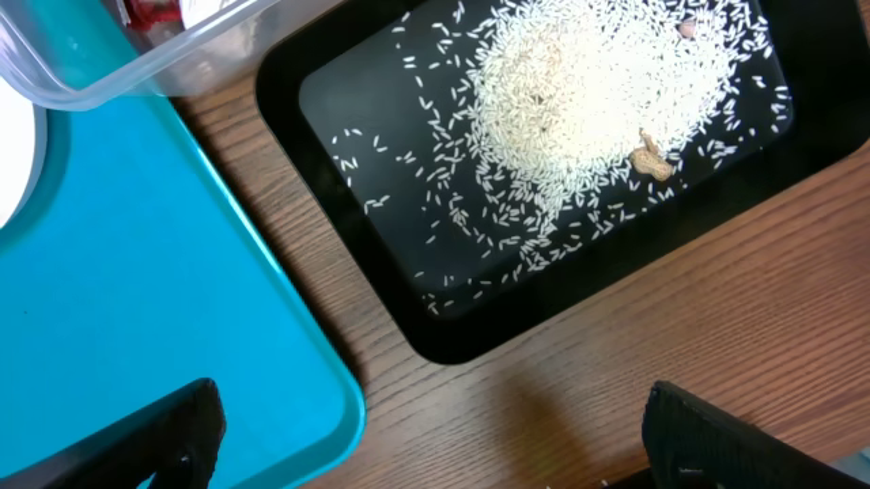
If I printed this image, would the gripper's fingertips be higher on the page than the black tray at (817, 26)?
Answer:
no
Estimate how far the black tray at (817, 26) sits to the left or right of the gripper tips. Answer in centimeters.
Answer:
right 19.8 centimeters
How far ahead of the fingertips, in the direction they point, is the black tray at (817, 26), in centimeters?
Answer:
18.1 centimeters
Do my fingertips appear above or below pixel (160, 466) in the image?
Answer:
above
